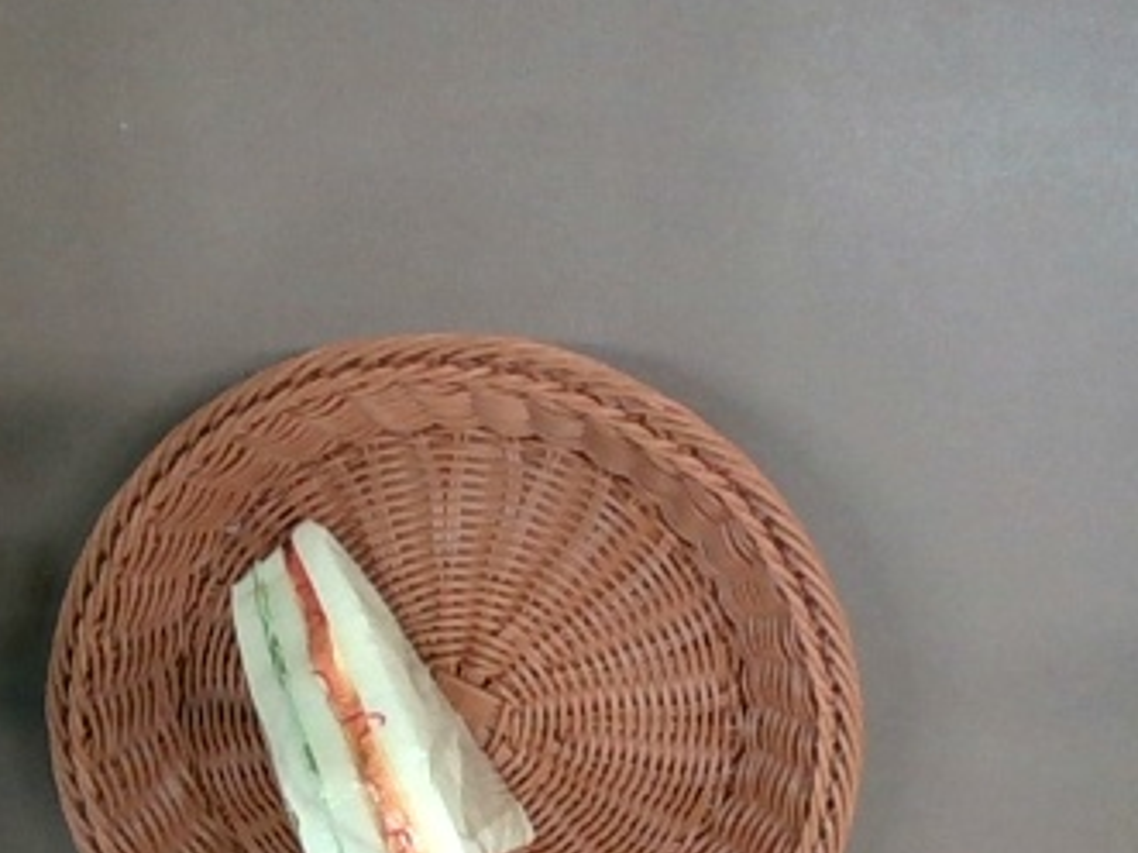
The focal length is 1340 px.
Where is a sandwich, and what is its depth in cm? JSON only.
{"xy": [362, 734], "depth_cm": 44.1}
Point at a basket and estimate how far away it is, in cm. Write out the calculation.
Location: (675, 658)
Endpoints: (49, 717), (861, 717)
Span in the image = 861 − 49 = 812 px
True span ≈ 29.1 cm
Depth = focal length × true span / span in the image = 1340 × 29.1 / 812 = 48.0 cm
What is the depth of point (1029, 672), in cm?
51.5
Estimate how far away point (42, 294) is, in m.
0.500
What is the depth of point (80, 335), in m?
0.503
